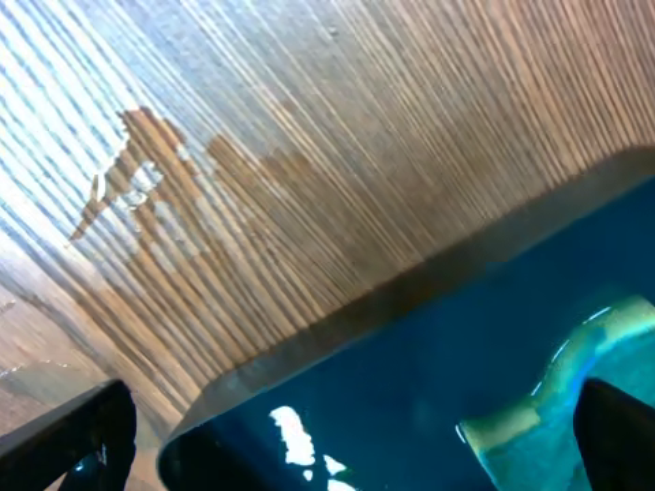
> Of the spot at pixel column 139, row 162 and the spot at pixel column 220, row 347, which is a longer way from the camera? Tell me briefly.
Looks like the spot at pixel column 220, row 347.
> Which is nearer to the camera, would you say: the spot at pixel column 654, row 93 or the spot at pixel column 29, row 224? Tell me briefly.
The spot at pixel column 654, row 93, I think.
> What's the range from the camera to the spot at pixel column 547, row 41 in inches? A rough figure will do. Tell me briefly.
7 in from the camera.
> Please report the distance between the lens and the spot at pixel column 403, row 160. Measure in inches. A rough figure will do. Tell me briefly.
Somewhere near 7 in.
> If I'm looking through this camera, how far away is the spot at pixel column 292, row 323 in inches? A rough figure will do. Tell me briefly.
Close to 8 in.
